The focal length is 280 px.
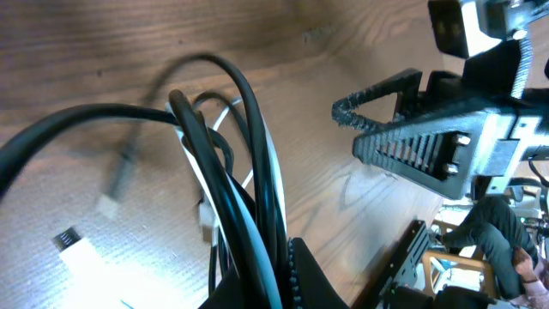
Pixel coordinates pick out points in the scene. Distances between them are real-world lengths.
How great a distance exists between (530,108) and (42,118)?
32.8 cm

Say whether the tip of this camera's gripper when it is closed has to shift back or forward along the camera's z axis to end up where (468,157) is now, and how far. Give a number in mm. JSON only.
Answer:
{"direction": "forward", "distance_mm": 77}

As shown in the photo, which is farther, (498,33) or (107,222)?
(107,222)

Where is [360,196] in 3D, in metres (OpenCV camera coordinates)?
(0.143, 0.072, 0.475)

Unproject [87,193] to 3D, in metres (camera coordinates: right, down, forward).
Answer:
(-0.149, 0.031, 0.217)

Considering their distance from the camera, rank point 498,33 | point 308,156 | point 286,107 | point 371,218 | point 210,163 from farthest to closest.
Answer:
point 371,218 > point 308,156 > point 286,107 > point 498,33 > point 210,163

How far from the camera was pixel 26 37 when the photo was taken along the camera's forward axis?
195mm

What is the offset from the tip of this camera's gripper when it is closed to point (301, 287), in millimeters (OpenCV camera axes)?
(7, -3, -31)

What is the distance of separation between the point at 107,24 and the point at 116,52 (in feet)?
0.076

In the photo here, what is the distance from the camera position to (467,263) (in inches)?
64.72

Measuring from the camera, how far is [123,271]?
0.233 metres

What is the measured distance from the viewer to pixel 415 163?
188mm

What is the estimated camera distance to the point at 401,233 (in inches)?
22.60

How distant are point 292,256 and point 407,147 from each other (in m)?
0.139

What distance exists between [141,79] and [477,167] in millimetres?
267

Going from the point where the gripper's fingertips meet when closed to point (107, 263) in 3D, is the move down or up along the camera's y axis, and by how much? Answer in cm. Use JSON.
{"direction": "down", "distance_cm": 5.5}

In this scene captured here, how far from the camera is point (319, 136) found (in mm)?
406

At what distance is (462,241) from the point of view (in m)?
1.707

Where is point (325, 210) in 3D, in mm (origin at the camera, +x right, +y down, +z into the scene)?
(72, 83, 412)

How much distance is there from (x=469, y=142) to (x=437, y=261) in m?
2.069

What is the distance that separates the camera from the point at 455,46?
0.189m

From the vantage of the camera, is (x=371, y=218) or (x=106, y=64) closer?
(x=106, y=64)

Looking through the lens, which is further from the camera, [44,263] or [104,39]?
[104,39]

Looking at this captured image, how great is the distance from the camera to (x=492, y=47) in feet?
0.606

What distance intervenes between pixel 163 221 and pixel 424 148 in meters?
0.225

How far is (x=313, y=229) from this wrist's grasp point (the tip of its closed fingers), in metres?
0.312

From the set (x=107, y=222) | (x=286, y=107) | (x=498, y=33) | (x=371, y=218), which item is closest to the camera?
(x=498, y=33)
